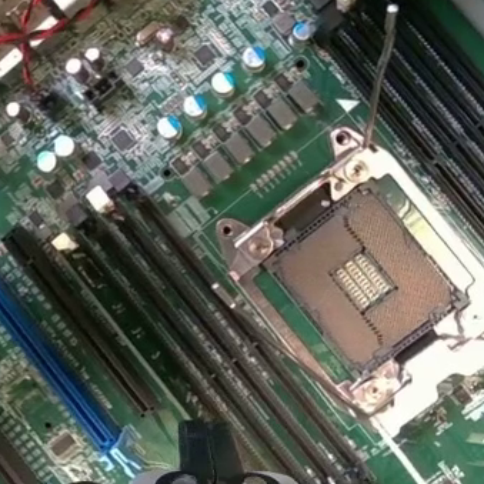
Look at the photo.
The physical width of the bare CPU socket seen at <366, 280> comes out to 5 cm.
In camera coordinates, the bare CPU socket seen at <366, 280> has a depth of 22 cm.
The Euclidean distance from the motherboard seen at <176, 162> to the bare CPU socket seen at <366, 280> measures 9 cm.
